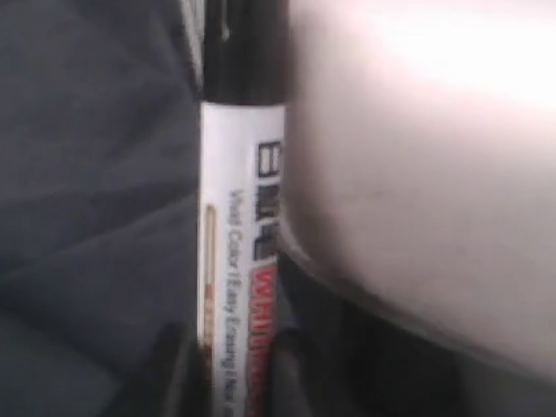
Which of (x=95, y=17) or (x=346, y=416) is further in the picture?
(x=95, y=17)

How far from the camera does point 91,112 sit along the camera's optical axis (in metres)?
0.187

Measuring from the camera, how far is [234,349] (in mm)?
100

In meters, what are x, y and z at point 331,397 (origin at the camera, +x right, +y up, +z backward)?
(0.007, -0.026, -0.093)

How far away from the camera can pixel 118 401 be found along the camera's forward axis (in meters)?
0.088

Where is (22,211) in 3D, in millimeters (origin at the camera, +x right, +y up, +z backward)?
(-72, -1, -182)

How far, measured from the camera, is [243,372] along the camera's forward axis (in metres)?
0.101

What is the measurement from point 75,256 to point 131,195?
0.024 m

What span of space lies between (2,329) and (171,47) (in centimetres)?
9.7

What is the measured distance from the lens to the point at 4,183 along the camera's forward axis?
18.2 cm

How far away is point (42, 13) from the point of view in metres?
0.187

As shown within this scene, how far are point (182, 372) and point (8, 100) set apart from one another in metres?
0.122

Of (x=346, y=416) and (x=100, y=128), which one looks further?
(x=100, y=128)

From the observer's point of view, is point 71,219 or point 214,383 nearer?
point 214,383

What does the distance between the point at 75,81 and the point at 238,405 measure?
0.120 meters

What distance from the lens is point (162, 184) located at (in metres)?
0.190

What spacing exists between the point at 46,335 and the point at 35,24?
9.0 cm

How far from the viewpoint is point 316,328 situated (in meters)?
0.182

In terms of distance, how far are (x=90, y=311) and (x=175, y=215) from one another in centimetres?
3.7

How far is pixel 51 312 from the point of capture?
0.615 ft

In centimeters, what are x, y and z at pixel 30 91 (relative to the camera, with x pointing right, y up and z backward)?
(-7.1, 3.4, -18.5)
